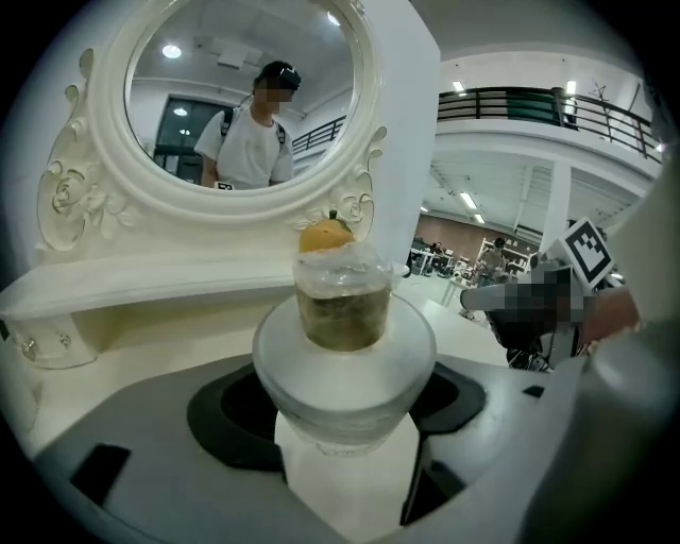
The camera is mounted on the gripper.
**Question:** Work out which of the spot at pixel (194, 260) and the spot at pixel (420, 269) is closer to the camera.
[1] the spot at pixel (420, 269) [2] the spot at pixel (194, 260)
**Answer:** 2

**Question:** Work out how far the spot at pixel (403, 168) is from the camera's viewpoint.
[1] 84.7 cm [2] 45.9 cm [3] 24.9 cm [4] 13.5 cm
**Answer:** 2

**Question:** For this image, determine the depth of the spot at pixel (203, 239).
[1] 11.2 cm [2] 19.0 cm [3] 32.4 cm
**Answer:** 2

**Question:** Say the depth of the spot at pixel (340, 159).
[1] 12.4 cm [2] 27.1 cm [3] 59.2 cm [4] 5.7 cm
**Answer:** 2

